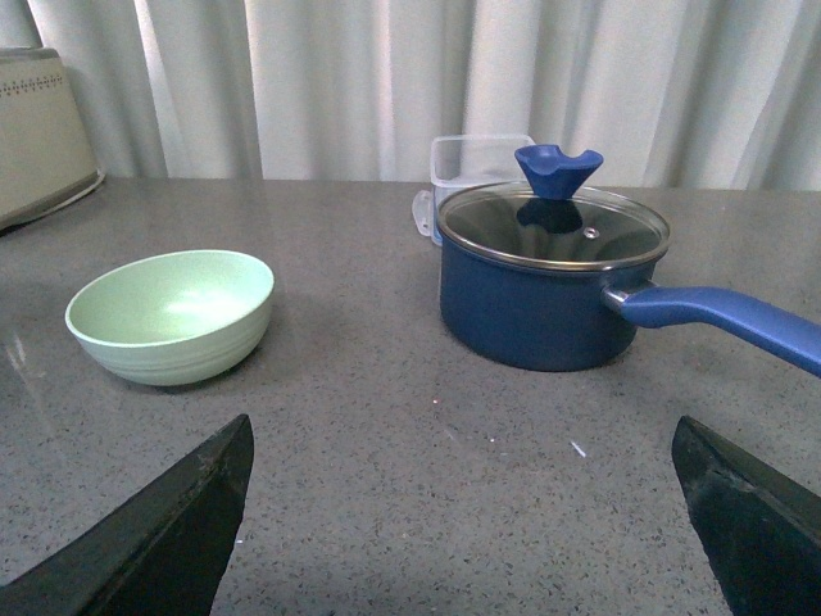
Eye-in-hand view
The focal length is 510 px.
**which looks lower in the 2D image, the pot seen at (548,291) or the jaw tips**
The jaw tips

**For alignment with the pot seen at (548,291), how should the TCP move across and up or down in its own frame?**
Right 8.0 cm, then down 8.3 cm

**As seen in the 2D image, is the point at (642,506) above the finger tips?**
No

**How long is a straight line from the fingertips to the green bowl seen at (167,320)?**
Approx. 36.4 cm

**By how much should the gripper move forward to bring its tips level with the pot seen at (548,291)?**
Approx. 21.7 cm

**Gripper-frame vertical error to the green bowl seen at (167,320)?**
Down 13.6 cm

